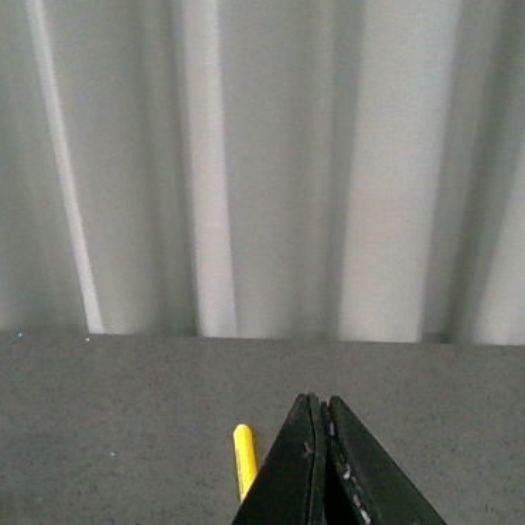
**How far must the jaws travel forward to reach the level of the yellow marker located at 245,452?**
Roughly 0.26 metres.

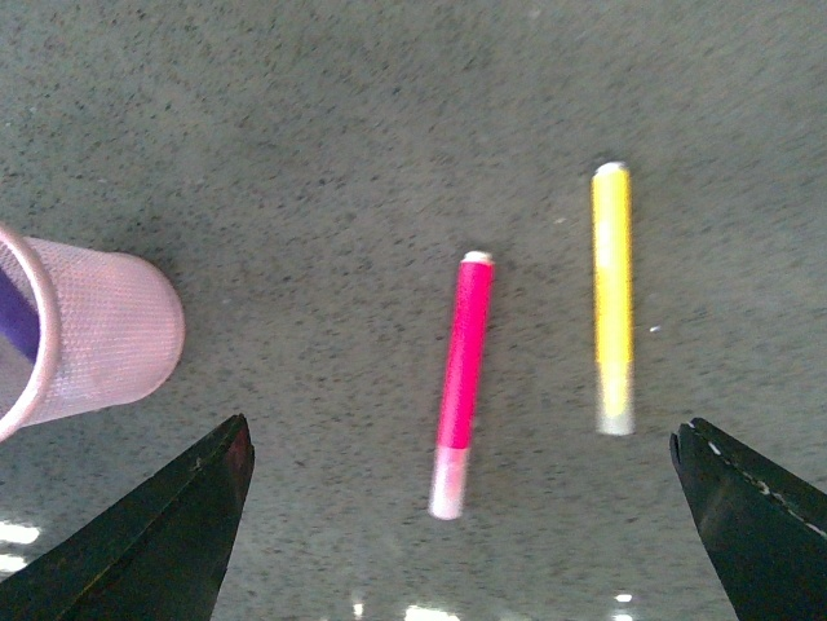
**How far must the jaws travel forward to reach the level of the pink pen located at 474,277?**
Roughly 0.15 metres.

